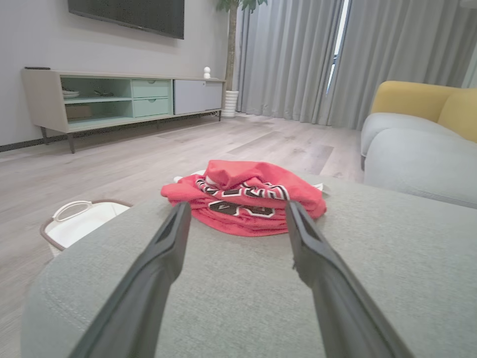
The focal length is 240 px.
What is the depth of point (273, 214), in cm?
30.1
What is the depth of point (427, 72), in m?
2.923
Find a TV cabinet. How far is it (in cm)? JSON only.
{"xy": [117, 99], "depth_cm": 182.5}
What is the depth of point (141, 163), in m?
1.576
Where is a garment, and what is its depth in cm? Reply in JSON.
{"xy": [244, 201], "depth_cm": 29.4}
